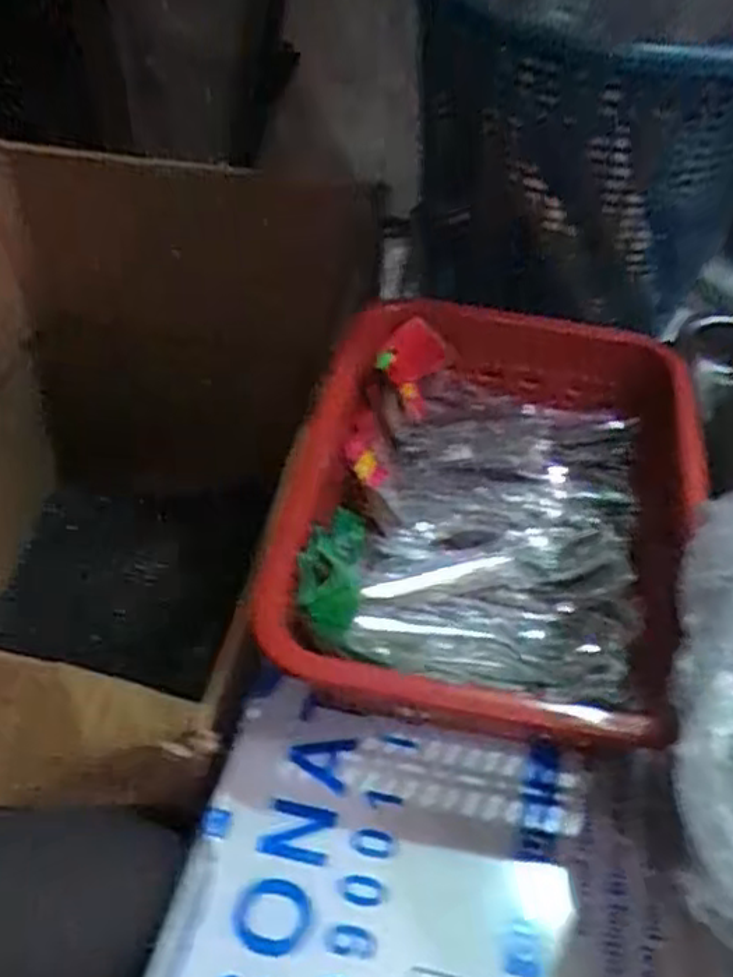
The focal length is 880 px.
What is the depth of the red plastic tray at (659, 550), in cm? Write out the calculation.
Endpoints: (282, 481), (686, 544)
Physical span ≈ 26.2 cm
Span in pixels = √((686 - 282)² + (544 - 481)²) = 409 px
Depth = focal length × physical span / span in pixels = 880 × 26.2 / 409 = 56.4 cm
